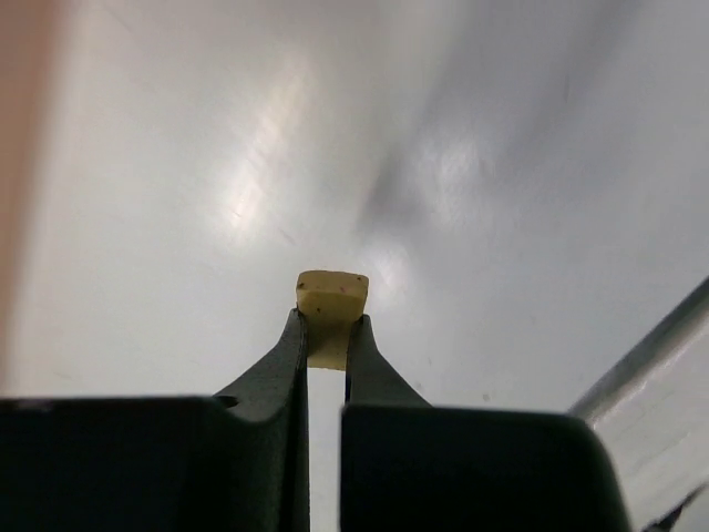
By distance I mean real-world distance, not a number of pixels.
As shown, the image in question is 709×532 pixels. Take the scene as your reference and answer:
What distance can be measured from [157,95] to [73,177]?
6.6cm

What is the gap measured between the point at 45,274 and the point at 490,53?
0.863 ft

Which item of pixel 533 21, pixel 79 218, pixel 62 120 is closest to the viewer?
pixel 533 21

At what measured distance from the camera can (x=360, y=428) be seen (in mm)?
33

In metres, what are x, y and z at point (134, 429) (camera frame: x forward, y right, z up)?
(0.032, -0.016, -0.012)

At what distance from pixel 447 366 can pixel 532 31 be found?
0.566 ft

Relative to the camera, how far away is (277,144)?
8.13 inches

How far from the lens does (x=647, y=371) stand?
239 mm

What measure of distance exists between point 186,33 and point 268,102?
45 mm

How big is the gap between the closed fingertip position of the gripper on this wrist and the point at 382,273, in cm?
8.5

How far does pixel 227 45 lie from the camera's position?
0.190m

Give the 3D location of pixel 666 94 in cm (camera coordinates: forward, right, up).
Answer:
(18.3, 13.4, 7.4)

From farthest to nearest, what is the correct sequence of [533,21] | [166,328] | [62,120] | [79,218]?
[166,328] → [79,218] → [62,120] → [533,21]

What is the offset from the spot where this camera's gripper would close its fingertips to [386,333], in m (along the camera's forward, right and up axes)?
(0.096, 0.025, -0.019)

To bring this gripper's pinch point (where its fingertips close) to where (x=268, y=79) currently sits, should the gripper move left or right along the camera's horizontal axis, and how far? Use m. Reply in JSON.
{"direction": "left", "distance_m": 0.032}

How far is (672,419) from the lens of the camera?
0.249m

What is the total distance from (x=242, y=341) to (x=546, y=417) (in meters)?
0.240

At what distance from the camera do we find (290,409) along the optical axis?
7.0cm

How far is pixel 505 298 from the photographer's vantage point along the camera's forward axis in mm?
230

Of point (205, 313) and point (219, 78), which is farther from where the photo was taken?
point (205, 313)

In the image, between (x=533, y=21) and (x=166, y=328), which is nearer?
(x=533, y=21)

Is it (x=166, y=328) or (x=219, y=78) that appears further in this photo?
(x=166, y=328)

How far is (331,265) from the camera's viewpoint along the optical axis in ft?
0.758

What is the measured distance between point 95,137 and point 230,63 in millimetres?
80

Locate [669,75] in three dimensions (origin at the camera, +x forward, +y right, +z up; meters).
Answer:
(0.180, 0.133, 0.081)

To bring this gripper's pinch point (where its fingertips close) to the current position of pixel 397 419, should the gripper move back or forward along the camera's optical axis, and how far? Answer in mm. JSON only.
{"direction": "back", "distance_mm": 116}

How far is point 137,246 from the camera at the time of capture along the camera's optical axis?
0.236 meters
